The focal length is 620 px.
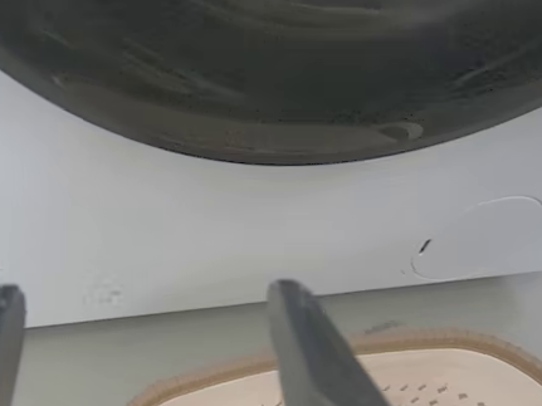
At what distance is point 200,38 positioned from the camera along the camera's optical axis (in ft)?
1.076

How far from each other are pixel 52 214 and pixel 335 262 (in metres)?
0.254

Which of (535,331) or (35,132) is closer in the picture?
(35,132)

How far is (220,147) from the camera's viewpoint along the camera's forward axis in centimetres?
36.7

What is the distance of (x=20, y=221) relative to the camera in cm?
41.1

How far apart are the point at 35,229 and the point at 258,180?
0.163 metres

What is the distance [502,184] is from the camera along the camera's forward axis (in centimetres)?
53.3

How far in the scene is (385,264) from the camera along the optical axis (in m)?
0.579

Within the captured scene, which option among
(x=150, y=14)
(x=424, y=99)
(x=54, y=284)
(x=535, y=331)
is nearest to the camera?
(x=150, y=14)

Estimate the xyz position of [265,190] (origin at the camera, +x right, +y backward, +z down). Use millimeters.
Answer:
(-4, -458, -9)

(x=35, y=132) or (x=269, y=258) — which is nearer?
(x=35, y=132)

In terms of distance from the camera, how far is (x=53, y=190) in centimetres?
39.8

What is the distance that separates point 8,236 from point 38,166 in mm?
73

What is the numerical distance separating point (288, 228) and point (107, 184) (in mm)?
157

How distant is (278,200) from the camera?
47.1 centimetres

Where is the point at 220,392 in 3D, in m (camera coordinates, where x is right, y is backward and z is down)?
(-0.031, -0.382, 0.120)

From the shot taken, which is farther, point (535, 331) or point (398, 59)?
point (535, 331)

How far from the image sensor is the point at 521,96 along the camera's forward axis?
0.396m

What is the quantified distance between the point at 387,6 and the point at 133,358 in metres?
0.351

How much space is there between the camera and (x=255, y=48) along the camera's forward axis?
34.4 centimetres

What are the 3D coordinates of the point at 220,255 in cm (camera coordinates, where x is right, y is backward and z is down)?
(-4.1, -50.3, 4.3)

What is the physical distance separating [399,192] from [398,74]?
0.487 ft

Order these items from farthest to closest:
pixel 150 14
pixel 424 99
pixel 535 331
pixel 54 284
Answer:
pixel 535 331
pixel 54 284
pixel 424 99
pixel 150 14
